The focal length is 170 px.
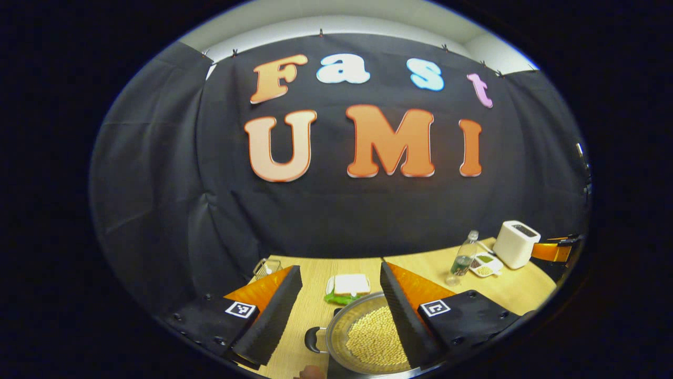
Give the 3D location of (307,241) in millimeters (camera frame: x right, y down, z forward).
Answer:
(-120, 242, 667)

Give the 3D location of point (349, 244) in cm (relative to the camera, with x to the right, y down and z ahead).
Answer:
(5.3, 25.4, 66.0)

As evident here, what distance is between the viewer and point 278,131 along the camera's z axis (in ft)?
1.88

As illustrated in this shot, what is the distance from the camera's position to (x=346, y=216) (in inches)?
24.60

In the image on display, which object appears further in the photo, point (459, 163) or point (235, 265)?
point (235, 265)

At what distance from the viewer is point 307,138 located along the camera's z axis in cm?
56.8

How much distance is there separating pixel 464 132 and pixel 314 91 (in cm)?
62.2

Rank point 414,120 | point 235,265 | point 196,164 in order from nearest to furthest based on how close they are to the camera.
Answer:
1. point 414,120
2. point 196,164
3. point 235,265

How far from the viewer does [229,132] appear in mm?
592

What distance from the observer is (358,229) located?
638mm

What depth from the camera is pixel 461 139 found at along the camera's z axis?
1.675 feet

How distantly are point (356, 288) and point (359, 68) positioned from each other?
0.89 meters

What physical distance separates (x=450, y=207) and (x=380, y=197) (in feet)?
1.05

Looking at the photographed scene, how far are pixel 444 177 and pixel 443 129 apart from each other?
0.708ft

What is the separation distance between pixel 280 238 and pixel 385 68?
91.5cm

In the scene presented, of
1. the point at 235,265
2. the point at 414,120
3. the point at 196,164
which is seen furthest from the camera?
the point at 235,265

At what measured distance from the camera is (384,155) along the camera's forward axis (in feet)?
1.81

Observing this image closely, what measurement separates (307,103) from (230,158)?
1.394 feet

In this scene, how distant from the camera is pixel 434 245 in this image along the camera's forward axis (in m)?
0.63

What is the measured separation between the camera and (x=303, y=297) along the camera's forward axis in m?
0.45

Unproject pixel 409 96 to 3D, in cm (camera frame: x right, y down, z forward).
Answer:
(27.0, -39.6, 48.8)

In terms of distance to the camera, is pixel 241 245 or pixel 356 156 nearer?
pixel 356 156
